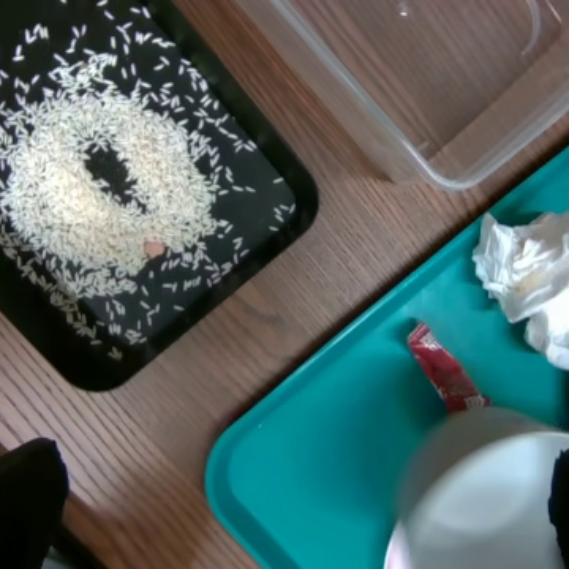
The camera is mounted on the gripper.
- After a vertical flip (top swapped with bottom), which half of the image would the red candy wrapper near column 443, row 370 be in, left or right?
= right
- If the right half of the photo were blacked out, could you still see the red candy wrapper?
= no
